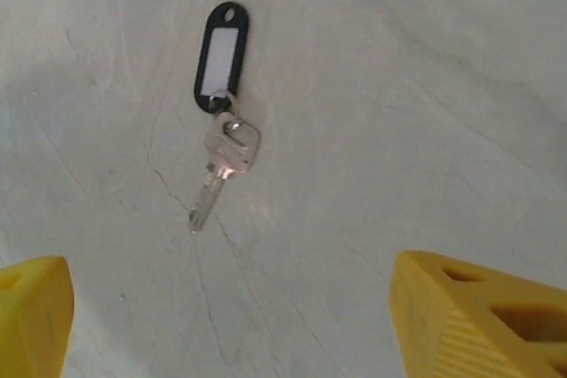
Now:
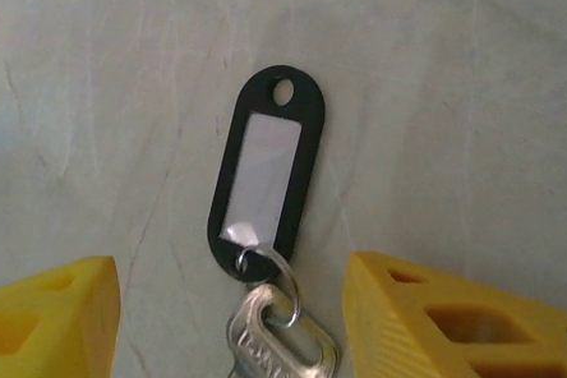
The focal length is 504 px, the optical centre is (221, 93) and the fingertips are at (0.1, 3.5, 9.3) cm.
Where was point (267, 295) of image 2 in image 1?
[224, 117]
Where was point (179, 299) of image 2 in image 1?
[180, 136]
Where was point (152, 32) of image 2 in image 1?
out of view
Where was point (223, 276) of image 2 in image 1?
[203, 115]
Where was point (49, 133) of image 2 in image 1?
[98, 65]
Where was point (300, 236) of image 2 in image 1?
[240, 84]
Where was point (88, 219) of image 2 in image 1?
[126, 108]
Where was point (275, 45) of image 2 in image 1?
out of view
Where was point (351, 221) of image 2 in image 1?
[263, 72]
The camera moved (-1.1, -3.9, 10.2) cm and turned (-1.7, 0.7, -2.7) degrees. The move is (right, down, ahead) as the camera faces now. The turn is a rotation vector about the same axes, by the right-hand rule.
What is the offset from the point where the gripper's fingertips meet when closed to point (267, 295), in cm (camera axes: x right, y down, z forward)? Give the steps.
Same point in image 1: (224, 117)
Lens distortion: small
Corrected for the turn = (224, 117) rotated by (1.7, -0.7, 2.7) degrees = (217, 102)
Disparity in y = 102 - 295 = -193 px
Pixels from centre = 102 - 93 = 9 px
Depth = (focal length * move down - pixels from centre * move ahead) / disparity = (504 * (-3.9) - 9 * 10.2) / (-193) = (-1965.6 - 91.8) / (-193) = -2057.4 / (-193) = 10.7 cm
Right of the camera = (x - centre x) * depth / focal length = (267 - 221) * 10.7 / 504 = 1.0 cm
Down from the camera = (y - centre y) * depth / focal length = (295 - 93) * 10.7 / 504 = 4.3 cm
From the fingertips = (right, down, depth) - fingertips = (1.0, 4.3, 10.7) - (0.1, 3.5, 9.3) = (0.9, 0.8, 1.4) cm
Between the fingers? maybe
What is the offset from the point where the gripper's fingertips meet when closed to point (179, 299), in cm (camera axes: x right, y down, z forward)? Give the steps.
Same point in image 1: (180, 136)
Lens distortion: small
Corrected for the turn = (180, 136) rotated by (1.7, -0.7, 2.7) degrees = (172, 119)
Disparity in y = 119 - 299 = -180 px
Pixels from centre = 119 - 93 = 26 px
Depth = (focal length * move down - pixels from centre * move ahead) / disparity = (504 * (-3.9) - 26 * 10.2) / (-180) = (-1965.6 - 265.2) / (-180) = -2230.8 / (-180) = 12.4 cm
Right of the camera = (x - centre x) * depth / focal length = (179 - 221) * 12.4 / 504 = -1.0 cm
Down from the camera = (y - centre y) * depth / focal length = (299 - 93) * 12.4 / 504 = 5.1 cm
From the fingertips = (right, down, depth) - fingertips = (-1.0, 5.1, 12.4) - (0.1, 3.5, 9.3) = (-1.1, 1.6, 3.1) cm
Between the fingers? no
